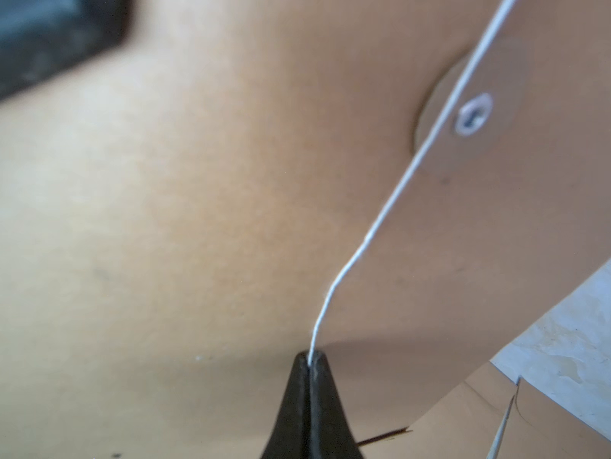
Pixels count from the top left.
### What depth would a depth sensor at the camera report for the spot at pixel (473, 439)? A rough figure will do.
33 cm.

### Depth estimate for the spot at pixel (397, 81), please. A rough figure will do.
4 cm.

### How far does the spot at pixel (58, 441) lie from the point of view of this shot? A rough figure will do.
9 cm.

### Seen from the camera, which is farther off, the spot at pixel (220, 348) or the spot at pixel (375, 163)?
The spot at pixel (220, 348).

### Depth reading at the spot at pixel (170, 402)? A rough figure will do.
9 cm.

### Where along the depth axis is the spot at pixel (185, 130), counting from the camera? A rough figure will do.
4 cm.

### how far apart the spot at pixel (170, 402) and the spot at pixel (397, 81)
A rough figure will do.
11 cm.

